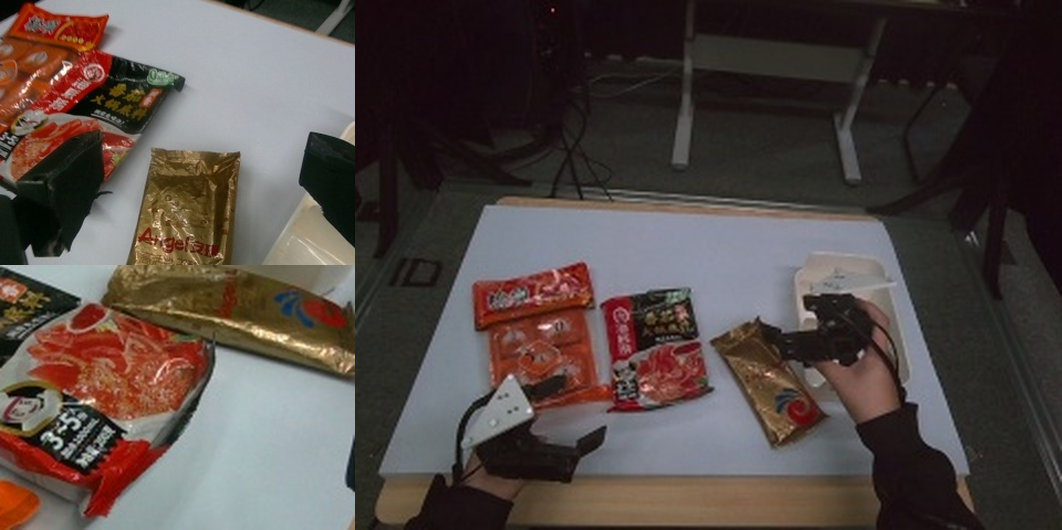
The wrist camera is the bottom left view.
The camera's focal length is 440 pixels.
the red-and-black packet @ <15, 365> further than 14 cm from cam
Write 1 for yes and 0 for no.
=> 1
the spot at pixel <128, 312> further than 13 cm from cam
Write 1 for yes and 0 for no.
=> 1
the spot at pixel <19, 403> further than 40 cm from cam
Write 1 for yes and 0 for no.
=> 0
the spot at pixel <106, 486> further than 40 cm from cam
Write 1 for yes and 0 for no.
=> 0
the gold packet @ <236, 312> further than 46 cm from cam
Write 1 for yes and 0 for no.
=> 0
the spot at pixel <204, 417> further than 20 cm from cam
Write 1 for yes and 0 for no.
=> 1
